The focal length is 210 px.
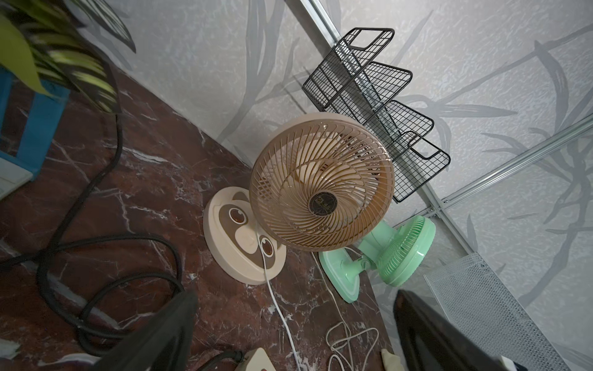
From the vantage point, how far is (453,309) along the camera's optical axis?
27.69 inches

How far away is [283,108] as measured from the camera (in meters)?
0.588

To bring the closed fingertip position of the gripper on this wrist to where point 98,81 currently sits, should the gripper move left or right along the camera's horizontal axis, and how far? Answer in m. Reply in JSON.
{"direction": "left", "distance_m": 0.125}

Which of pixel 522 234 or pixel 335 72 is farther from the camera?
pixel 522 234

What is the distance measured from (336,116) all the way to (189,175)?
329 mm

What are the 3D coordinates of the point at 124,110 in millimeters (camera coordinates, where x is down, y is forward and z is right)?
(-135, 406, -334)

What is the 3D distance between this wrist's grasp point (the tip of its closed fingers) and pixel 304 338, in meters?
0.429

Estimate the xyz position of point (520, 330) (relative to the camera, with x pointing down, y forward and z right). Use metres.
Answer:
(0.376, 0.573, 0.624)

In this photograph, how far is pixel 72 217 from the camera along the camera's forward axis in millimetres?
255

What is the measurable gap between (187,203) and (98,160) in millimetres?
144

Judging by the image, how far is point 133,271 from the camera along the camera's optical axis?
27.9 cm

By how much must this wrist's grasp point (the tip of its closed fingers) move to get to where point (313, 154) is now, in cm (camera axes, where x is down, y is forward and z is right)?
(-9.2, 21.4, 2.7)

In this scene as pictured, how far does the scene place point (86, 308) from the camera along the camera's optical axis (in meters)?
0.226

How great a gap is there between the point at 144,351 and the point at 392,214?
3.234ft

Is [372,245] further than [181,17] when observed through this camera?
Yes

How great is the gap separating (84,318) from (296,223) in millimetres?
278

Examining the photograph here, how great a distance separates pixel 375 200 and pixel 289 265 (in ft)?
0.966

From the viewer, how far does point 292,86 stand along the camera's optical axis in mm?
555

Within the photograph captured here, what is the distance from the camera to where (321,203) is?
0.335 m

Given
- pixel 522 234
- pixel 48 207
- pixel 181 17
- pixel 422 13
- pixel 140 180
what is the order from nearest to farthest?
pixel 48 207, pixel 140 180, pixel 181 17, pixel 422 13, pixel 522 234

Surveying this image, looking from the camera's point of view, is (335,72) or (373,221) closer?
(373,221)

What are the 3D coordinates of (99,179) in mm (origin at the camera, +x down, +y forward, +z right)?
(-8, 301, -283)

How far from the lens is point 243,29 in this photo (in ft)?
1.537

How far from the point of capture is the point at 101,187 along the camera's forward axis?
304mm

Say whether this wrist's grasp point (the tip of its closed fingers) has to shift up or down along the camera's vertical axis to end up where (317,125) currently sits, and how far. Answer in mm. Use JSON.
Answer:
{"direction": "up", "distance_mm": 127}

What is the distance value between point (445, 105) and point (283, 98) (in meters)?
0.503

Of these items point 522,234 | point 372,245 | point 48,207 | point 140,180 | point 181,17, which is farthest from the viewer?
point 522,234
